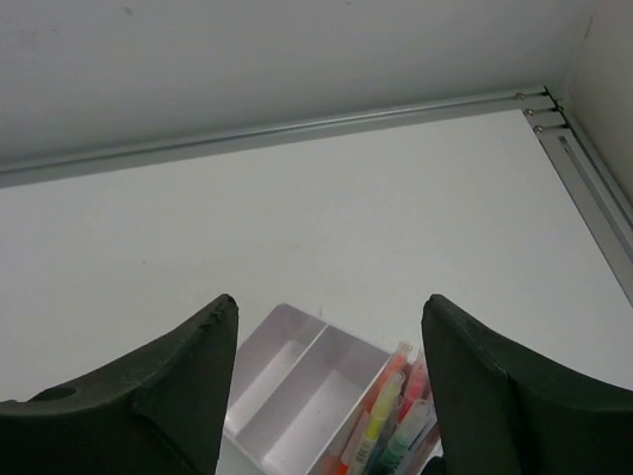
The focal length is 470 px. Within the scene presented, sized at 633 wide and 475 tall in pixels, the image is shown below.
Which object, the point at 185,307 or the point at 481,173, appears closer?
the point at 185,307

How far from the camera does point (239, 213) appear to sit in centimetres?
48.2

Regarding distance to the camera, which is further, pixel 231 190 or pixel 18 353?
pixel 231 190

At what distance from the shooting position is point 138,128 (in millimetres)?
578

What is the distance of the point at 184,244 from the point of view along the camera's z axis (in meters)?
0.47

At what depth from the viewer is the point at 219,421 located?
12.4 centimetres

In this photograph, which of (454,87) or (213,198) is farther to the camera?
(454,87)

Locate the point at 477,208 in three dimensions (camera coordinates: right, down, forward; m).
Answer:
(0.161, -0.029, 0.463)

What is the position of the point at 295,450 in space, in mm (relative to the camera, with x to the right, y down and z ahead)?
(-16, 159, 351)

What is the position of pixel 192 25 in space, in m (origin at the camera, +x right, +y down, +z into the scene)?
(-0.129, -0.220, 0.488)

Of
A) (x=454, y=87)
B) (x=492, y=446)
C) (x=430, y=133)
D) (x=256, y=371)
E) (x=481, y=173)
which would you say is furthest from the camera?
(x=454, y=87)

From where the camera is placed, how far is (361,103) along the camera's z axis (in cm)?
58.7

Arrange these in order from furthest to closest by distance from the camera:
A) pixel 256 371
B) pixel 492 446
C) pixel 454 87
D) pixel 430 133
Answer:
1. pixel 454 87
2. pixel 430 133
3. pixel 256 371
4. pixel 492 446

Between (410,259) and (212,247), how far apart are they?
191mm

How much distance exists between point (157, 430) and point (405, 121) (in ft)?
1.69

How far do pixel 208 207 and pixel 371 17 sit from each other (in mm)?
269

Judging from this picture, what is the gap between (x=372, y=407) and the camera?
0.857ft

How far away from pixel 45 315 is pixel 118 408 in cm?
43.0

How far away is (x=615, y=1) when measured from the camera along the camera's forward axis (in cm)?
47.8

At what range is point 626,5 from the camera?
1.521ft

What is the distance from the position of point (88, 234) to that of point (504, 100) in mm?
500

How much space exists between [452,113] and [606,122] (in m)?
0.18

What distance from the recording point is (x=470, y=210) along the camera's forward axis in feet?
1.51
